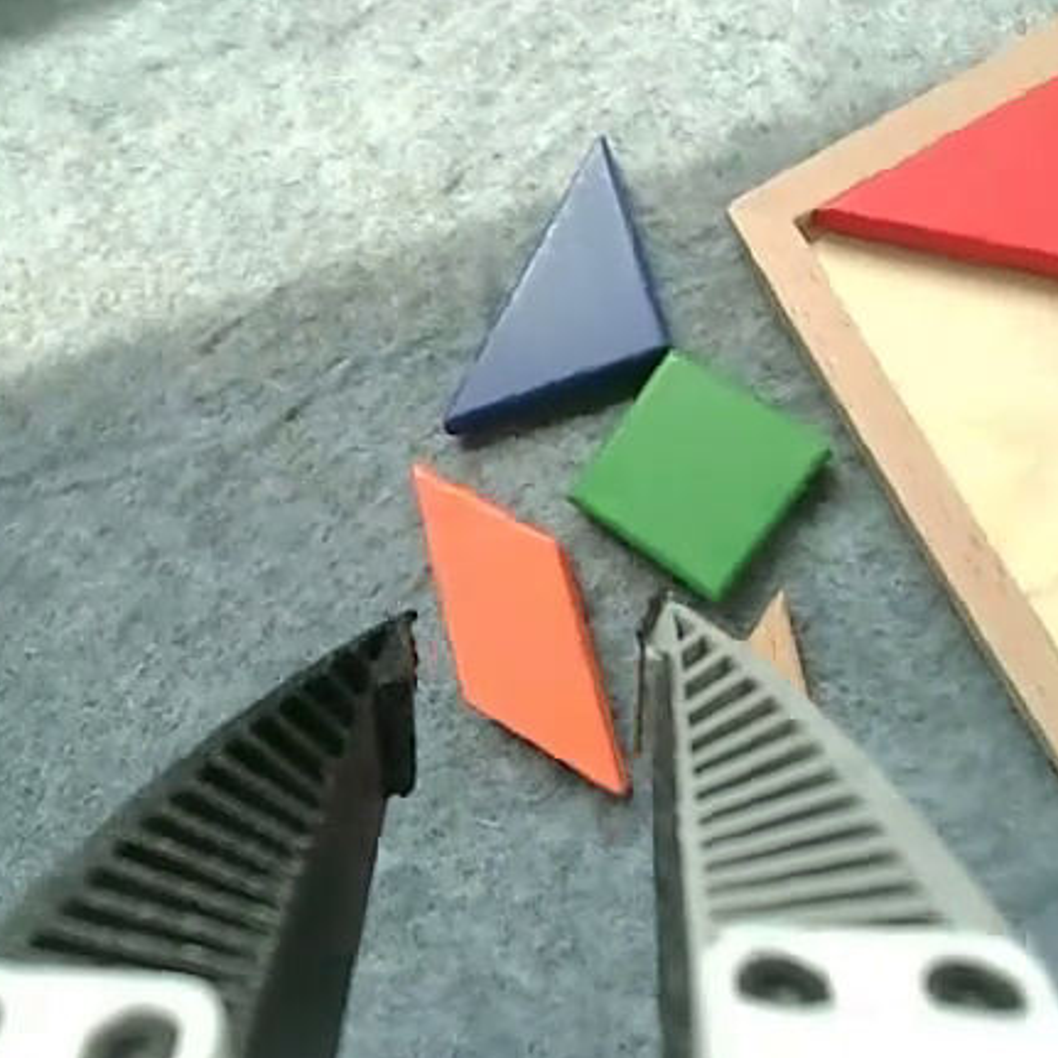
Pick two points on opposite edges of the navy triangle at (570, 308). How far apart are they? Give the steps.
Actual size ≈ 3.2 cm
Edges: (519, 280), (661, 358)
Size in pixels = √((661 − 519)² + (358 − 280)²) = 162 px
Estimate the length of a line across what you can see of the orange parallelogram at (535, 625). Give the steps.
Actual size ≈ 2.7 cm
Edges: (449, 647), (585, 613)
Size in pixels = √((585 − 449)² + (647 − 613)²) = 140 px
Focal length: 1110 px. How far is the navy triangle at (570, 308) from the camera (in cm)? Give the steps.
Depth = focal length × actual size / size in pixels = 1110 × 3.2 / 162 = 21.9 cm
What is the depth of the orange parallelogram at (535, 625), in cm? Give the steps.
Depth = focal length × actual size / size in pixels = 1110 × 2.7 / 140 = 21.4 cm
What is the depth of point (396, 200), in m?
0.241
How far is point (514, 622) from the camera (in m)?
0.209
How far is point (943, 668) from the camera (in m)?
0.197
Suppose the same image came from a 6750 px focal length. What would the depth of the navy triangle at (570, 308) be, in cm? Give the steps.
Depth = focal length × actual size / size in pixels = 6750 × 3.2 / 162 = 133.3 cm
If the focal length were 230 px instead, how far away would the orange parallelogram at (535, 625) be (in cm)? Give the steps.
Depth = focal length × actual size / size in pixels = 230 × 2.7 / 140 = 4.4 cm
